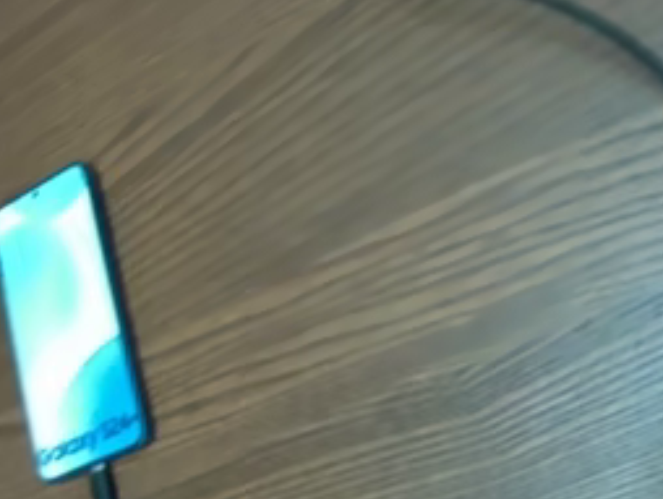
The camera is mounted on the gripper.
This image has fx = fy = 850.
Depth reading at the phone @ (56, 259)? Reply in plain English. -> I'd say 45.0 centimetres.
Please tell me how long the phone @ (56, 259) is. Reply in plain English. -> 15.6 centimetres, roughly.
